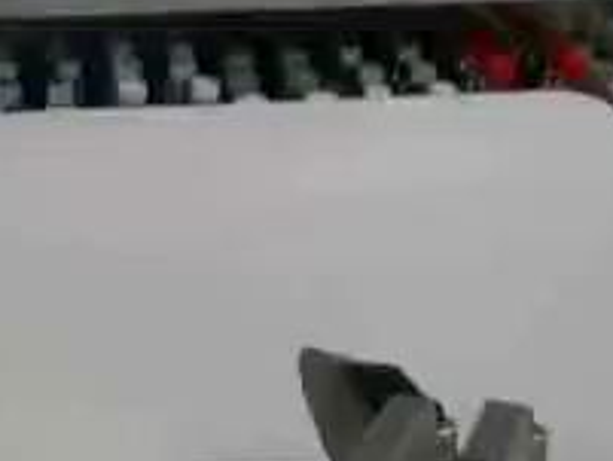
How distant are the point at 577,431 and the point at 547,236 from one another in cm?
14.1

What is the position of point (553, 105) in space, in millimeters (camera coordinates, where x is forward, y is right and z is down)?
(657, 145, -77)

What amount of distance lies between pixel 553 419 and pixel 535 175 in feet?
0.669

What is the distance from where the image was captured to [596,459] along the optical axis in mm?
381

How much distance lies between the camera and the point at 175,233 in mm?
485

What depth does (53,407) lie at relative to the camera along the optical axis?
370mm

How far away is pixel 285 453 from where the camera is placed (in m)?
0.365

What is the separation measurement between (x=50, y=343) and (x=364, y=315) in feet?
0.434

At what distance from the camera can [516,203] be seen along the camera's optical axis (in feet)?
1.785

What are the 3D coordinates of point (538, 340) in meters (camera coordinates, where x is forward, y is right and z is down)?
(0.440, 0.090, 0.044)

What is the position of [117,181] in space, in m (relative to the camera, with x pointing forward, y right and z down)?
(0.527, -0.100, -0.025)

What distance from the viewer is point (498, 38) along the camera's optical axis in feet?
4.248

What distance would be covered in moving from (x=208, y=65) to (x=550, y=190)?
0.762m

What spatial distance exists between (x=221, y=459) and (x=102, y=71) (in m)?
0.932

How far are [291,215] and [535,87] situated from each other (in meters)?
0.781

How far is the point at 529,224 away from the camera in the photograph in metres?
0.526

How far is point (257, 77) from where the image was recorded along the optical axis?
49.78 inches

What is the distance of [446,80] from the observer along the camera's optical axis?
1.275 meters
